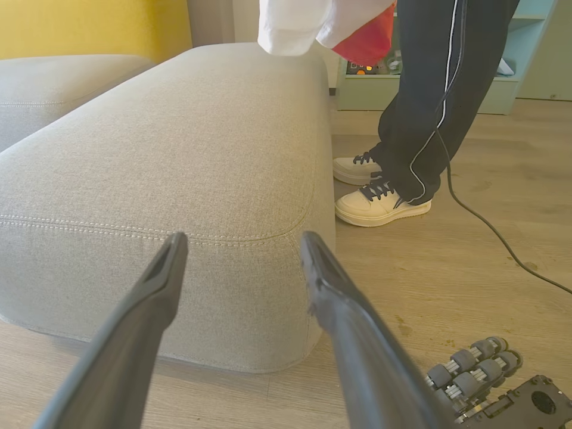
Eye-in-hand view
Depth of the yellow backrest at 51,24 from the viewer?
A. 2.032 metres
B. 4.356 metres
C. 9.338 metres
D. 0.948 metres
Answer: D.
Depth reading at the spot at 459,201?
A. 0.345 metres
B. 0.570 metres
C. 1.554 metres
D. 0.942 metres
Answer: D.
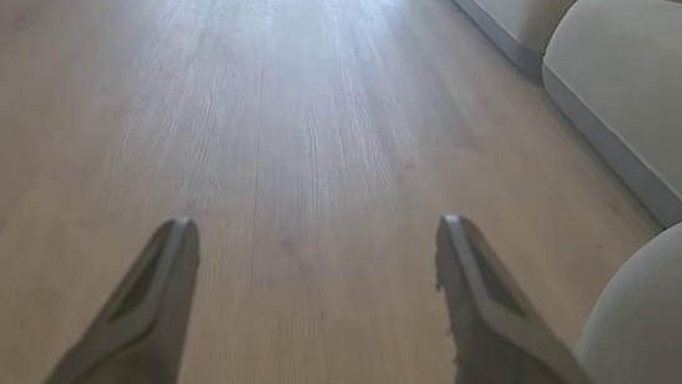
Depth of the spot at 186,90 from the viewer?
A. 3.505 metres
B. 1.340 metres
C. 5.668 metres
D. 2.167 metres
Answer: B.
Depth reading at the spot at 25,231?
A. 0.469 metres
B. 0.875 metres
C. 1.632 metres
D. 0.251 metres
Answer: B.
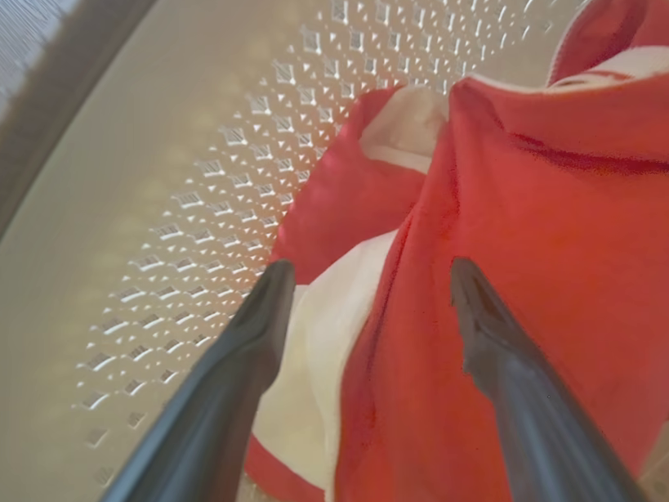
Depth of the spot at 8,85 from the viewer?
A. 0.330 metres
B. 0.660 metres
Answer: A.
Depth reading at the spot at 290,484?
A. 0.090 metres
B. 0.191 metres
Answer: B.
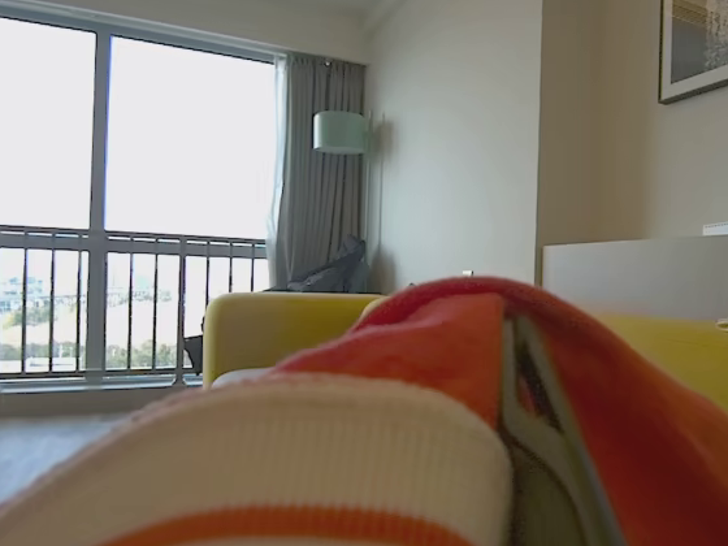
Depth of the spot at 499,204 from the viewer?
A. 3.118 metres
B. 4.528 metres
C. 2.147 metres
D. 6.575 metres
Answer: C.
Depth reading at the spot at 226,94?
A. 0.344 metres
B. 1.623 metres
C. 3.527 metres
D. 0.747 metres
Answer: C.
